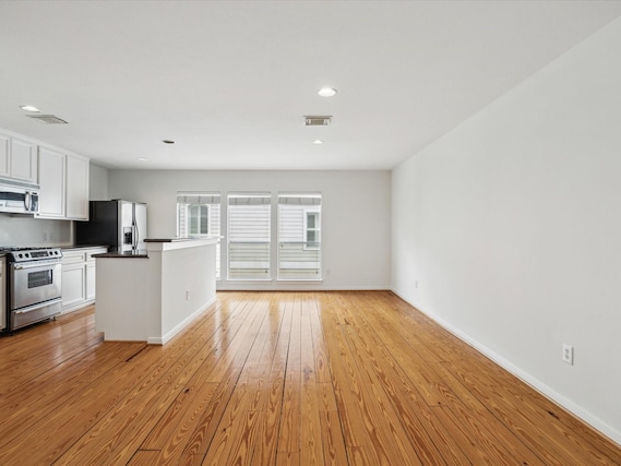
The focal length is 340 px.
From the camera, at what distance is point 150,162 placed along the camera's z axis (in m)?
5.86

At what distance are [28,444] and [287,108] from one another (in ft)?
10.3

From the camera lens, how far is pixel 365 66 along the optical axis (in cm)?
253

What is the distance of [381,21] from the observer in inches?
78.7

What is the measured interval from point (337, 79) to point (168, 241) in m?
2.40

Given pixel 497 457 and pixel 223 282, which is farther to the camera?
pixel 223 282

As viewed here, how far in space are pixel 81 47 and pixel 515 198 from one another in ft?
11.3

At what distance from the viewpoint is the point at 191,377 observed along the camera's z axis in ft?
9.03

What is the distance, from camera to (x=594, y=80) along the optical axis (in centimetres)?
214

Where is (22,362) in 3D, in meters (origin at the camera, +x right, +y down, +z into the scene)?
(-2.59, 1.17, 3.05)

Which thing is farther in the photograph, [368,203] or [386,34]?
[368,203]

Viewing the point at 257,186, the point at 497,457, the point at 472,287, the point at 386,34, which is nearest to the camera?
the point at 497,457

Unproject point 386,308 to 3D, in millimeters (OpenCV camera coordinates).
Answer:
(1171, 1155, 5276)

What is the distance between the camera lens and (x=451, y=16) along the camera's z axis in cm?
196

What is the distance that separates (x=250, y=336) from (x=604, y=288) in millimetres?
3100

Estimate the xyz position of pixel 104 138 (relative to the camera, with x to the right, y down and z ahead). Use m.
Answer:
(-2.67, -1.23, 4.41)

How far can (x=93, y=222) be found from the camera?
5704 mm

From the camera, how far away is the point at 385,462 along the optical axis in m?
1.76

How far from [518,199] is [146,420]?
319 centimetres

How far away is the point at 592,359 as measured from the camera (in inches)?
84.1

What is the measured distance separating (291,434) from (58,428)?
1.41 meters

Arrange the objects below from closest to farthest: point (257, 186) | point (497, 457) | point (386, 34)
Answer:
point (497, 457)
point (386, 34)
point (257, 186)
